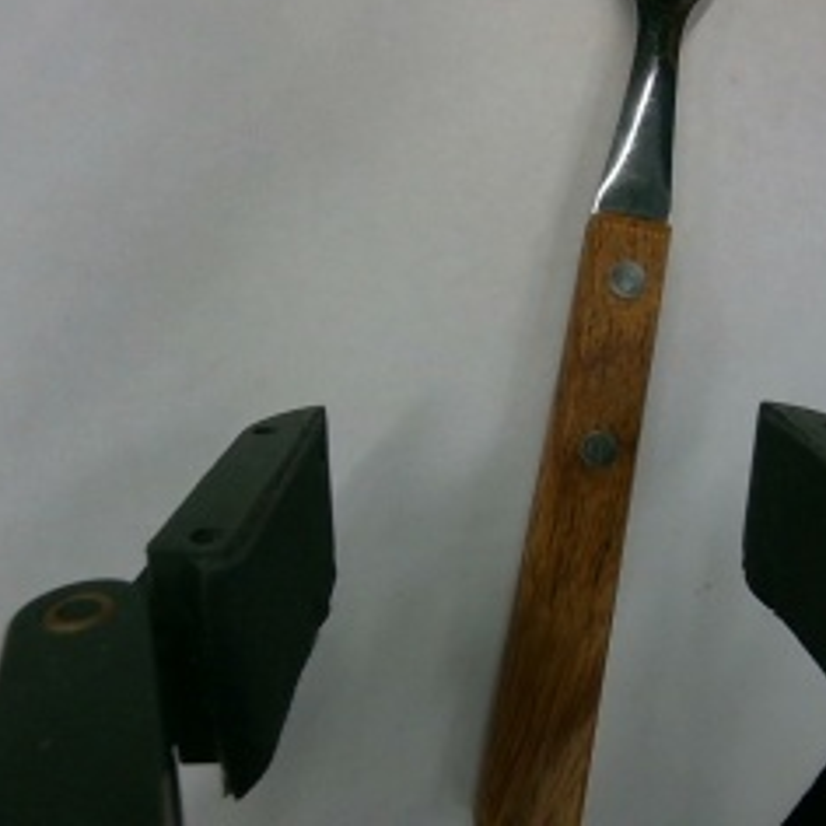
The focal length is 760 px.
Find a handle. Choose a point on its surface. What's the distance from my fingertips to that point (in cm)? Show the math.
Where the fingertips would meet: at (548, 450), depth ≈ 11.2 cm
Handle: at (537, 754), depth ≈ 11.5 cm
Forward = object depth - fingertip depth = 11.5 - 11.2 = 0.3 cm
Right of the fingertips ≈ -0.1 cm
Down from the fingertips ≈ 4.6 cm
Straight-line distance = √(forward² + right² + down²) = √(0.3² + (-0.1)² + 4.6²) = 4.6 cm
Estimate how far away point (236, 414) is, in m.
0.124
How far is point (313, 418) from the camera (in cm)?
9.1
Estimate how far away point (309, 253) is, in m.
0.127
